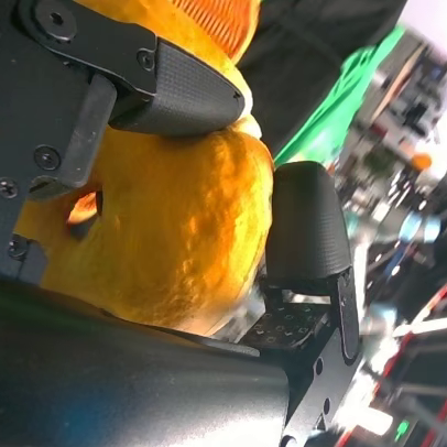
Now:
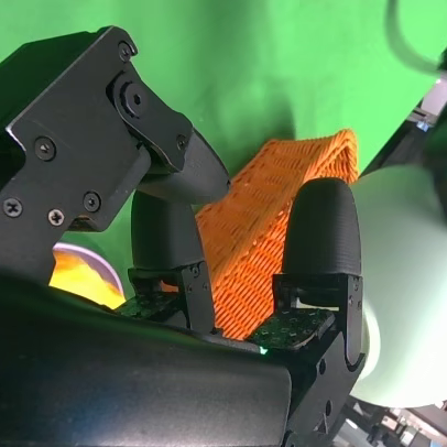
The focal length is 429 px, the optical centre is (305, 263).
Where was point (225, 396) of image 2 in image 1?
on the gripper
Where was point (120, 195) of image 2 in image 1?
on the gripper
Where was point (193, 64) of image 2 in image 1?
out of view
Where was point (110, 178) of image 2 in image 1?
on the gripper
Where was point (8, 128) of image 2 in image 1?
moved
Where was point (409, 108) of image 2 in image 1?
out of view
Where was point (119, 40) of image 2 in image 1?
out of view
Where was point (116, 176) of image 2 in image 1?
on the gripper
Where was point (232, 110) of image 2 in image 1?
out of view
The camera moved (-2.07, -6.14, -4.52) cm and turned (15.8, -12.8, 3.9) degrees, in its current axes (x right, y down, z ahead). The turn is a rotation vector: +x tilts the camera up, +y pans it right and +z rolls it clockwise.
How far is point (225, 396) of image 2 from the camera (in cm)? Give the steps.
Same point in image 1: it moves with the camera, so can't triangulate
Estimated depth ≈ 6.1 cm
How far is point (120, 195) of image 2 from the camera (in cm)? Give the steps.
Same point in image 1: it moves with the camera, so can't triangulate
Estimated depth ≈ 7.0 cm
